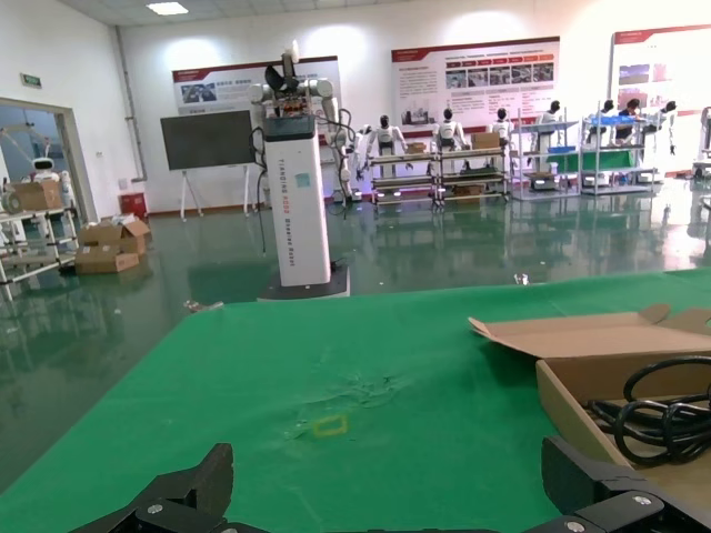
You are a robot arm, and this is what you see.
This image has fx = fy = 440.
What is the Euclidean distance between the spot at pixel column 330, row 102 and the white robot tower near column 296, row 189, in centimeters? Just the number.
55.6

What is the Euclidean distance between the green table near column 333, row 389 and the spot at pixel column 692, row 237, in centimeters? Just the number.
450.5

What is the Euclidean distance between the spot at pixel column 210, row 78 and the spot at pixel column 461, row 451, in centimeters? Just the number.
715.9

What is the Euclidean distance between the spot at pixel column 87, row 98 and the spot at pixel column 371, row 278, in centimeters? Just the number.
528.2

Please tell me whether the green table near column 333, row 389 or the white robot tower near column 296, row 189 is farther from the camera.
white robot tower

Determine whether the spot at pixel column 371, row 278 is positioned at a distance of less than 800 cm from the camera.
Yes.

